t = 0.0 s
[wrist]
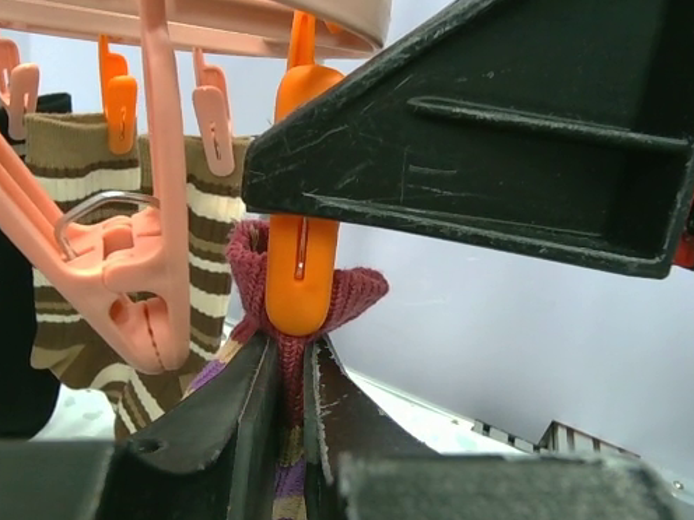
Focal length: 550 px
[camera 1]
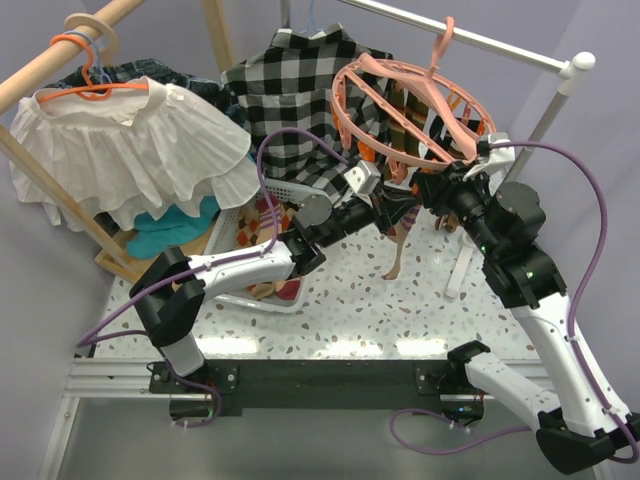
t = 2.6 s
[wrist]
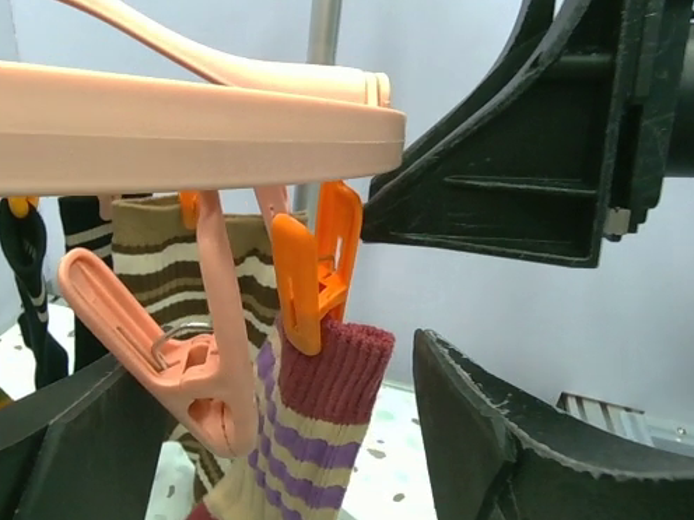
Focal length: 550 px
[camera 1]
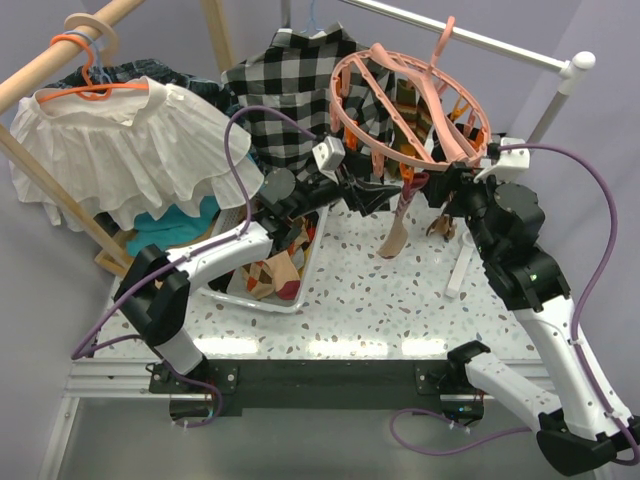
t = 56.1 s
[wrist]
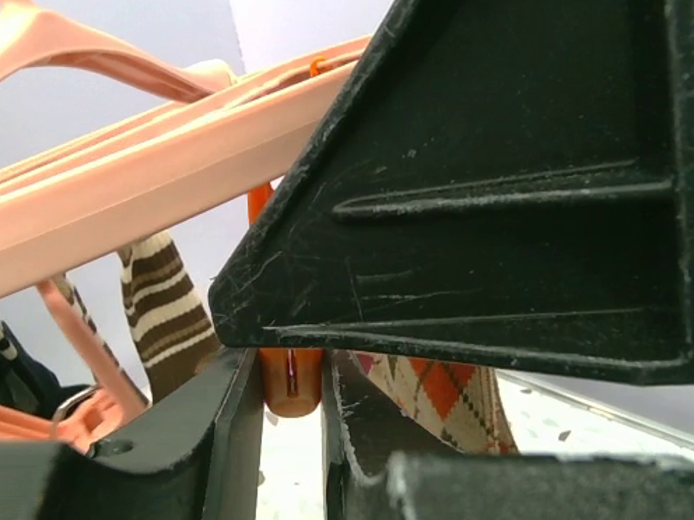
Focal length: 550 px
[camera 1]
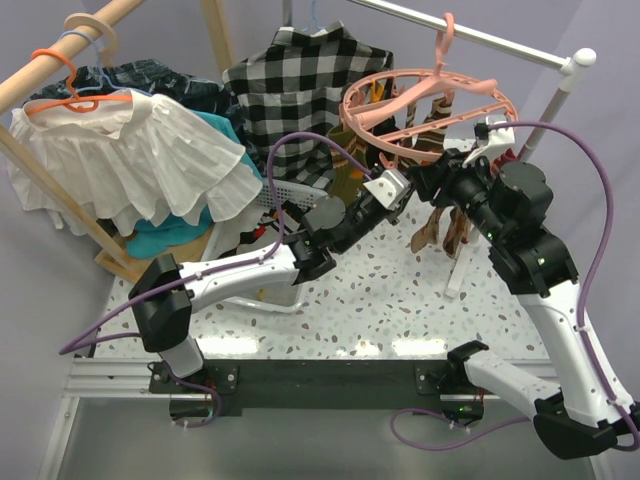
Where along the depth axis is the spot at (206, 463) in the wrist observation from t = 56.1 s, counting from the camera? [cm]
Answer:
6.7
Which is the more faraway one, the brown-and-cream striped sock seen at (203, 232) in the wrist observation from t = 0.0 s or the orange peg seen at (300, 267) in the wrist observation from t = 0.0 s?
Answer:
brown-and-cream striped sock
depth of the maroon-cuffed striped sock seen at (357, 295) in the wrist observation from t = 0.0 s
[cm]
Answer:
13.3
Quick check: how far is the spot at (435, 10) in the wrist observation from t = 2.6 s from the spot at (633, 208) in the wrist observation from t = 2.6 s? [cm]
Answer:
41.9
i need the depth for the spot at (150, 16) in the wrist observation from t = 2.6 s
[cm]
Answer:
59.0
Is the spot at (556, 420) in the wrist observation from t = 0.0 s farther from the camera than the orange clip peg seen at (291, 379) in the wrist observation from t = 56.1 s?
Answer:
yes
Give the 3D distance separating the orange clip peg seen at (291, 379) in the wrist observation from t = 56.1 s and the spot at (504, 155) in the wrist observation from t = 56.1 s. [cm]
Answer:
7.0
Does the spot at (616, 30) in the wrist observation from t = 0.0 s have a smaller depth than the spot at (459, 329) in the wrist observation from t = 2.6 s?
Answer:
yes
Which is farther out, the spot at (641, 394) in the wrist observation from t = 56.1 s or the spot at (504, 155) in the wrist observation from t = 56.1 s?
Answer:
spot at (641, 394) in the wrist observation from t = 56.1 s
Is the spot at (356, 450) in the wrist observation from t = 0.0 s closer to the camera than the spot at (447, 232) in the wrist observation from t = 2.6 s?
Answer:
yes
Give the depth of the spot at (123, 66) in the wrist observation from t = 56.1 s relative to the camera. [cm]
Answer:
25.5
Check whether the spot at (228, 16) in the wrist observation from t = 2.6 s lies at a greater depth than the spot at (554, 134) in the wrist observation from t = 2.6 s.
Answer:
yes
